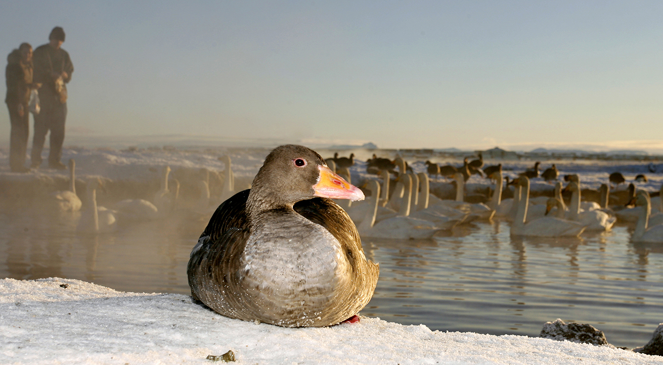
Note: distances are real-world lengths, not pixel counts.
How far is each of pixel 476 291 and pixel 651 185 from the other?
44.8 meters

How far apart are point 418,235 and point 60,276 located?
8.83 metres

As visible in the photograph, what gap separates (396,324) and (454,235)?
477 inches

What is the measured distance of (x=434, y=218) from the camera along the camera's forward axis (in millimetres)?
17418

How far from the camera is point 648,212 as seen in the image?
18.0 metres

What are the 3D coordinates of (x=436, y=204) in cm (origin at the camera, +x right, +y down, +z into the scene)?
(386, 81, 2177)

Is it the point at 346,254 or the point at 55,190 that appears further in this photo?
the point at 55,190

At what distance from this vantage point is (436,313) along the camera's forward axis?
7.69 m

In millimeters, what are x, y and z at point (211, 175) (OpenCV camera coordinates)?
(-5208, -297, 26035)

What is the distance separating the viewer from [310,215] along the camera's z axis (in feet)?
16.3

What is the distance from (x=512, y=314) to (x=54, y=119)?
55.0ft

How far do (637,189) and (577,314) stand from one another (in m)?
36.4

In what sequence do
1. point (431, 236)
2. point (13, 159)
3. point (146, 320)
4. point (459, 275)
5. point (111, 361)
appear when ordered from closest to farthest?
point (111, 361) < point (146, 320) < point (459, 275) < point (431, 236) < point (13, 159)

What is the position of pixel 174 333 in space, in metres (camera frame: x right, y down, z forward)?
(-1.05, 1.01, 4.05)

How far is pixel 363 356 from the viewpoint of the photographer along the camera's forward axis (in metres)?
3.85

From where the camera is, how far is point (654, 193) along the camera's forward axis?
32621 mm

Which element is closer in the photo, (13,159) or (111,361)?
(111,361)

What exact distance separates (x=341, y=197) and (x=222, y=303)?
4.02ft

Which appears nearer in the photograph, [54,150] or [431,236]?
[431,236]

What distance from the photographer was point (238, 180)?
24332 millimetres

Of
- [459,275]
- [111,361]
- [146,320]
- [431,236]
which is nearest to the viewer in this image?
[111,361]

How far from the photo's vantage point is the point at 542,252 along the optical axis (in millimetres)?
14146

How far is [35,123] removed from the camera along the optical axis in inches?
779
